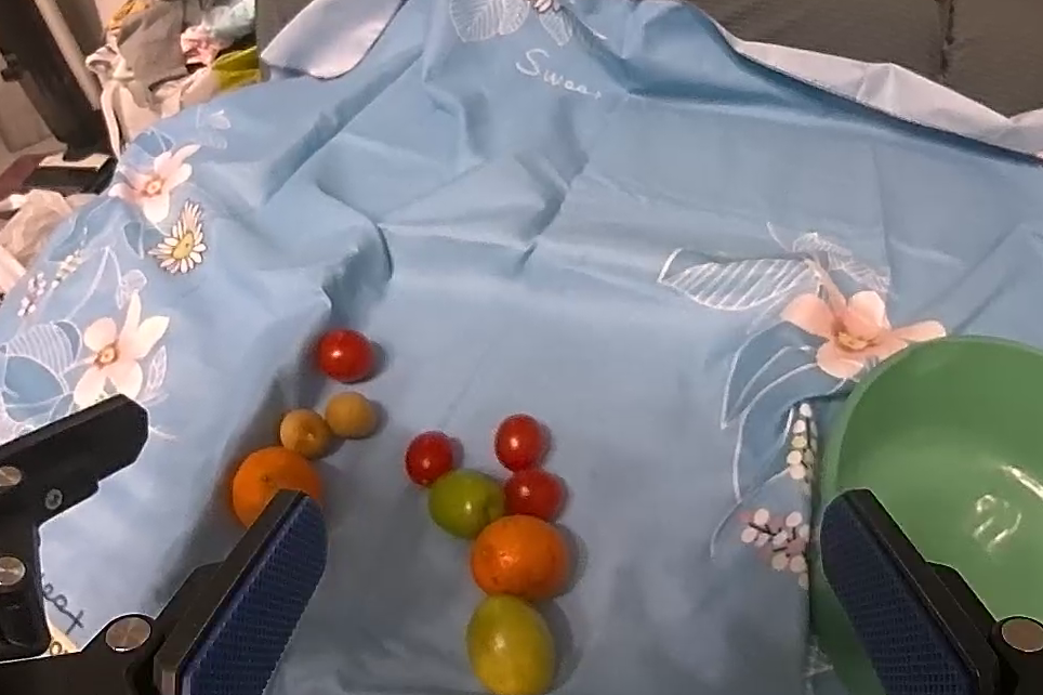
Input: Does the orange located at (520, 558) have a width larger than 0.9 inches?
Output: yes
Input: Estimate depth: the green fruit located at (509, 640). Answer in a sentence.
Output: The picture puts the green fruit located at (509, 640) at a depth of 9.4 inches.
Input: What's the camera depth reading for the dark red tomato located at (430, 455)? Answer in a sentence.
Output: The dark red tomato located at (430, 455) lies at roughly 12.5 inches from the camera.
